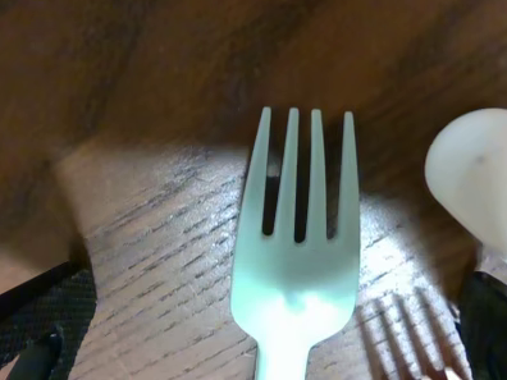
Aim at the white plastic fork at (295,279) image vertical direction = up
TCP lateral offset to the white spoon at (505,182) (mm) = right: 44
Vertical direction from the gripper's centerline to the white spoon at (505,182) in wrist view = up
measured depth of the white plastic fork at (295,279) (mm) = 80
